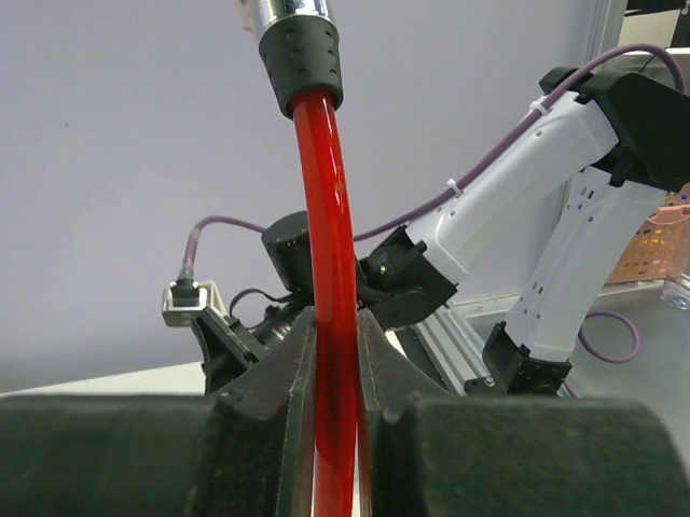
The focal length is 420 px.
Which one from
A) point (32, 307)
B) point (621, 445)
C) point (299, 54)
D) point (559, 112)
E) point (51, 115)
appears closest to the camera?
point (621, 445)

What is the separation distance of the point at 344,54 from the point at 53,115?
39.5 centimetres

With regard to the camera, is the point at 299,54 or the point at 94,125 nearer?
the point at 299,54

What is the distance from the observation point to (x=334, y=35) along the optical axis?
0.12 meters

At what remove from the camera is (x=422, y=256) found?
35.8cm

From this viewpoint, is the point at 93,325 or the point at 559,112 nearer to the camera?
the point at 559,112

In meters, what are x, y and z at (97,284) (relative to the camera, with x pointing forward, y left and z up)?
(0.655, 0.393, -0.033)

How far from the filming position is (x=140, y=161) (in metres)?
0.59

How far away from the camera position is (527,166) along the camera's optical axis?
0.34m

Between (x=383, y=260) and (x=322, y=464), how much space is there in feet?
0.92

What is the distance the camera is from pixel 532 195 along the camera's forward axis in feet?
1.14

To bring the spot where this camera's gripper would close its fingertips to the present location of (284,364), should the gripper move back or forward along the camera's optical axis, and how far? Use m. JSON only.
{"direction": "back", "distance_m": 0.055}

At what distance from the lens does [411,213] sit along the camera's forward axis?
15.77 inches

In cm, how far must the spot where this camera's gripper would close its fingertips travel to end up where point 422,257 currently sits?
22.1

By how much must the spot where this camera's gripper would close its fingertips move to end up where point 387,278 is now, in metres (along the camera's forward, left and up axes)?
(0.222, -0.039, 0.006)

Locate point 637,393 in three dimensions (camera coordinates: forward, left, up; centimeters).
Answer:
(58.4, -41.0, -18.3)

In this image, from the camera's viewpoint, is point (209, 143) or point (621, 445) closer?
point (621, 445)

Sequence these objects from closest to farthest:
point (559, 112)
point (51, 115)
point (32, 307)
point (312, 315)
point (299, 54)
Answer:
point (299, 54) → point (312, 315) → point (559, 112) → point (51, 115) → point (32, 307)

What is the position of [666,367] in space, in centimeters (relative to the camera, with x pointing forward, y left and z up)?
(62.6, -48.4, -15.7)

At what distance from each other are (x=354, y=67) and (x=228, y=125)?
0.645ft

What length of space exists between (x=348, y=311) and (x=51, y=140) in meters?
0.61

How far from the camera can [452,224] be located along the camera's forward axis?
0.36m

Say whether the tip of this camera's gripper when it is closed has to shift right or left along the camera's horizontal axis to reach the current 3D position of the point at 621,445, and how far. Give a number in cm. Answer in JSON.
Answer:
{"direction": "right", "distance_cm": 2.5}

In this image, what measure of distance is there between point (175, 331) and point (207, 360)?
0.47 metres

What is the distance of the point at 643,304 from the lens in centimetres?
77.6

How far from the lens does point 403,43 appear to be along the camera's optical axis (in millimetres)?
588
